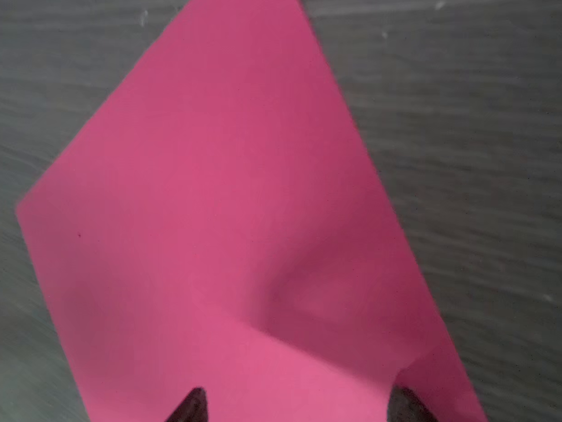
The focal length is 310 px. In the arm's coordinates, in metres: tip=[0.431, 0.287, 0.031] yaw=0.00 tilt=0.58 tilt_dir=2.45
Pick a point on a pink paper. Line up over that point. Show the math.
Pink paper: pixel (227, 271)
Going straight down, the gripper lands at: (327, 380)
Error right in the picture ≈ -0.040 m
Error up in the picture ≈ 0.032 m
Picture right, in the arm's axes = (cos(yaw), sin(yaw)) = (cos(0.00), sin(0.00)) = (1.000, 0.000)
Picture up, in the arm's axes = (-sin(yaw), cos(yaw)) = (0.000, 1.000)
Move = error right × picture right + error up × picture up = -0.040 × (1.000, 0.000) + 0.032 × (0.000, 1.000) = (-0.040, 0.032) m
Target = tip + move = (0.431, 0.287) + (-0.040, 0.032) = (0.391, 0.319) m
Length of the move = √((-0.040)² + 0.032²) = 0.051 m
Already lined up (within 0.02 m)? 0.051 ≥ 0.02, so no
